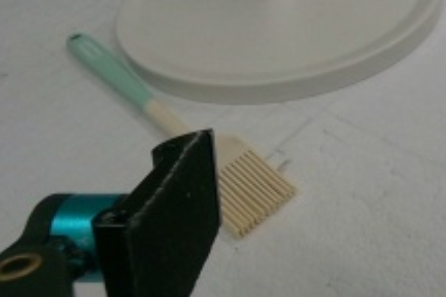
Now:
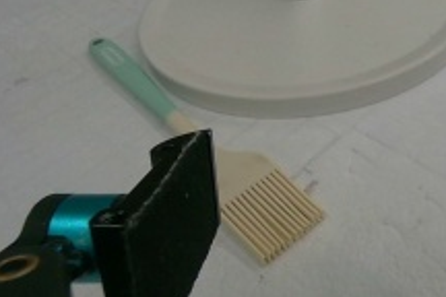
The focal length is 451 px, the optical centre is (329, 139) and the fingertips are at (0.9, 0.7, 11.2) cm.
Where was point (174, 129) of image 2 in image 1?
[153, 118]
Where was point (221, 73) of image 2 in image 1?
[197, 62]
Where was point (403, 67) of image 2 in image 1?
[371, 52]
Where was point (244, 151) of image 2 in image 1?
[220, 135]
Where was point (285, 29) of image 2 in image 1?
[259, 20]
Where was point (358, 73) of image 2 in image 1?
[328, 59]
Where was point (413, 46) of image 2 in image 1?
[381, 32]
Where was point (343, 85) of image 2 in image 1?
[314, 70]
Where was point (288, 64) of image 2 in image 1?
[261, 53]
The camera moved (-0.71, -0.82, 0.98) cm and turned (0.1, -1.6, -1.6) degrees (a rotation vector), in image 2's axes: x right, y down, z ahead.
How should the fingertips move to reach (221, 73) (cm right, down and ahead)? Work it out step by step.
In image 1: (197, 62)
Lens distortion: small
Without the rotation = (197, 62) rotated by (-0.1, 1.6, 1.6) degrees = (213, 60)
Disparity in y = 60 − 73 = -13 px
Pixels from centre = 60 − 139 = -79 px
Depth = (focal length × move down − pixels from centre × move ahead) / disparity = (451 × (-0.82) − (-79) × 0.98) / (-13) = (-369.82 − (-77.42)) / (-13) = -292.4 / (-13) = 22.5 cm
Right of the camera = (x − centre x) × depth / focal length = (221 − 329) × 22.5 / 451 = -5.4 cm
Down from the camera = (y − centre y) × depth / focal length = (73 − 139) × 22.5 / 451 = -3.3 cm
Offset = (right, down, depth) − fingertips = (-5.4, -3.3, 22.5) − (0.9, 0.7, 11.2) = (-6.3, -4.0, 11.3) cm
Between the fingers? no
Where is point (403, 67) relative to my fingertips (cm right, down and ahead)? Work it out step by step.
In image 1: (371, 52)
Lens distortion: small
Without the rotation = (371, 52) rotated by (-0.1, 1.6, 1.6) degrees = (386, 54)
Disparity in x = 386 − 403 = -17 px
Pixels from centre = 386 − 329 = 57 px
Depth = (focal length × move right − pixels from centre × move ahead) / disparity = (451 × (-0.71) − 57 × 0.98) / (-17) = (-320.21 − 55.86) / (-17) = -376.07 / (-17) = 22.1 cm
Right of the camera = (x − centre x) × depth / focal length = (403 − 329) × 22.1 / 451 = 3.6 cm
Down from the camera = (y − centre y) × depth / focal length = (67 − 139) × 22.1 / 451 = -3.5 cm
Offset = (right, down, depth) − fingertips = (3.6, -3.5, 22.1) − (0.9, 0.7, 11.2) = (2.7, -4.2, 10.9) cm
Between the fingers? no
